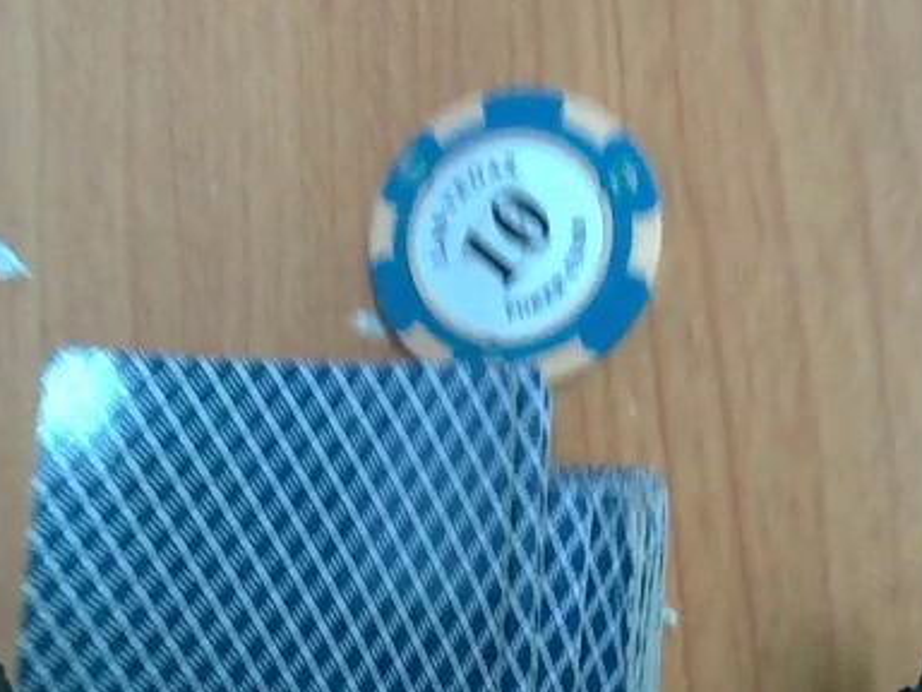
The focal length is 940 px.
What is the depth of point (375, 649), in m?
0.097
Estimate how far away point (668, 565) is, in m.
0.116
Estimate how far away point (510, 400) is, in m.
0.099
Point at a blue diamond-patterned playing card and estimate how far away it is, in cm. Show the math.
Pixel: (286, 551)
Opposite edges: (22, 648), (513, 674)
Size in pixels = √((513 − 22)² + (674 − 648)²) = 492 px
True size ≈ 5.2 cm
Distance = focal length × true size / size in pixels = 940 × 5.2 / 492 = 9.9 cm
